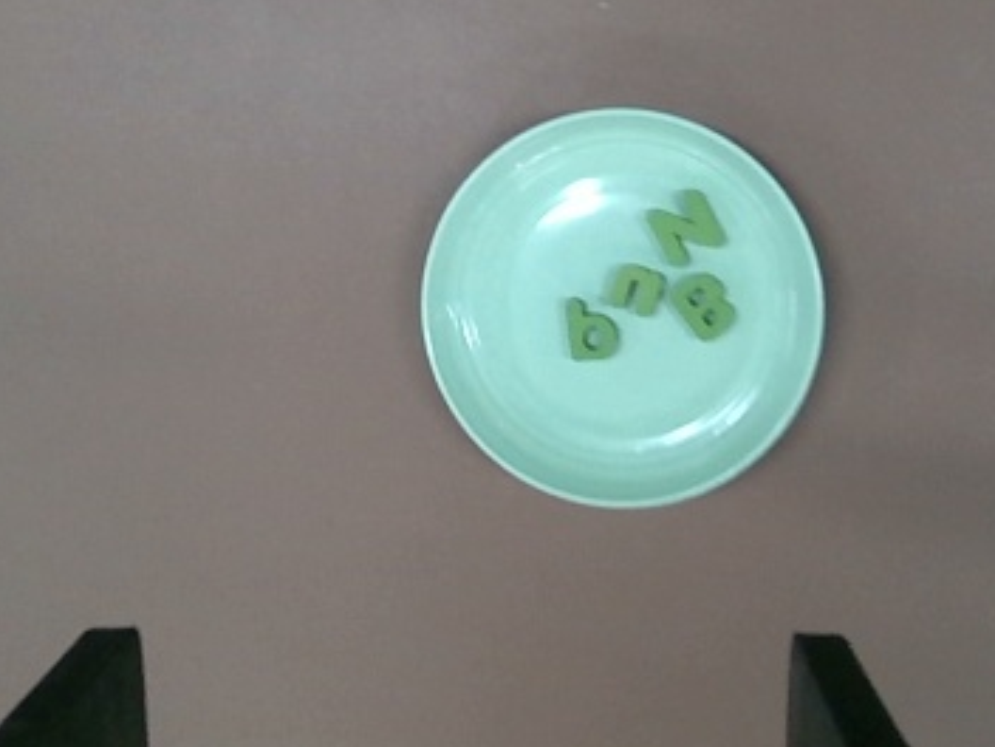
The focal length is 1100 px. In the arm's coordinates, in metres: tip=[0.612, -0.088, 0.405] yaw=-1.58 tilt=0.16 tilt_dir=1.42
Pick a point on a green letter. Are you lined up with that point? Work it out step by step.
Green letter: at (592, 332)
Spot straight below the gripper: (641, 349)
Error right in the picture ≈ -0.025 m
Error up in the picture ≈ 0.009 m
Picture right, in the arm's axes = (cos(yaw), sin(yaw)) = (cos(-1.58), sin(-1.58)) = (-0.009, -1.000)
Picture up, in the arm's axes = (-sin(yaw), cos(yaw)) = (1.000, -0.009)
Move = error right * picture right + error up * picture up = -0.025 * (-0.009, -1.000) + 0.009 * (1.000, -0.009) = (0.009, 0.025) m
Goal = tip + move = (0.612, -0.088) + (0.009, 0.025) = (0.621, -0.063) m
Distance to move = sqrt(0.009^2 + 0.025^2) = 0.027 m
Lined up (within 0.02 m)? 0.027 >= 0.02, so no
